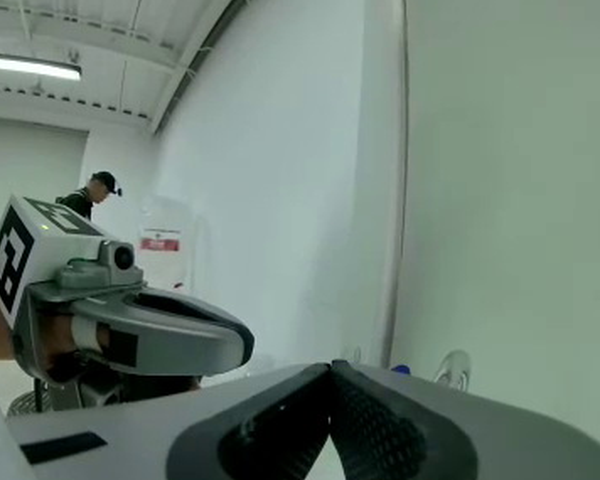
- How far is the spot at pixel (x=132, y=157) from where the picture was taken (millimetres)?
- about 3265 mm
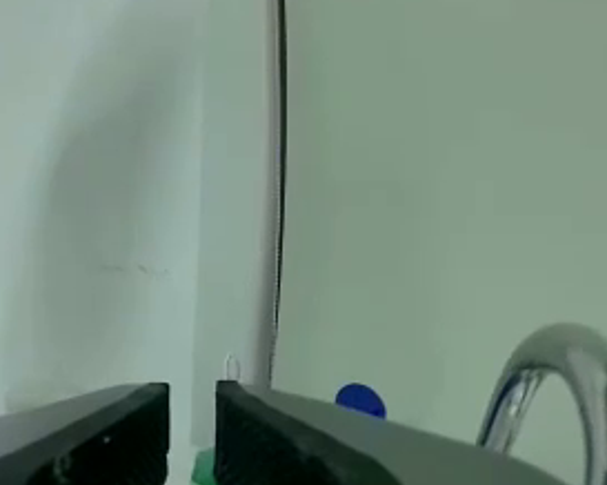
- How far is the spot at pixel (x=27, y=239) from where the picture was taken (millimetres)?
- about 415 mm
